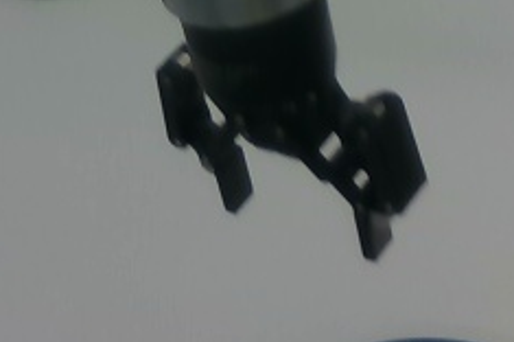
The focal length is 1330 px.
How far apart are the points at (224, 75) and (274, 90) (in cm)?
2.6
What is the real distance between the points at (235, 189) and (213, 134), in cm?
5.7
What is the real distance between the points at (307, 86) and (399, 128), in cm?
5.1
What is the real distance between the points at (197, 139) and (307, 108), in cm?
10.1
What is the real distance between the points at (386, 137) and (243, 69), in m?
0.079
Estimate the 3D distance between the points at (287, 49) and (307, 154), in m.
0.071
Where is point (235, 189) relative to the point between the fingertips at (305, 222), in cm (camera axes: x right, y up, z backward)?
-3.7, 1.6, -2.0
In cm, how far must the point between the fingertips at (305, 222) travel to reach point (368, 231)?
5.4
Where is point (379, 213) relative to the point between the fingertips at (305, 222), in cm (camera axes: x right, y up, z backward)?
3.0, 1.4, 5.7
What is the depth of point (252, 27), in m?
0.641
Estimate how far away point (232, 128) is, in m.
0.708
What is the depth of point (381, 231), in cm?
69.7
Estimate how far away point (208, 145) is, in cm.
74.5
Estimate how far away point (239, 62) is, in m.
0.647
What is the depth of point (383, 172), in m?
0.660
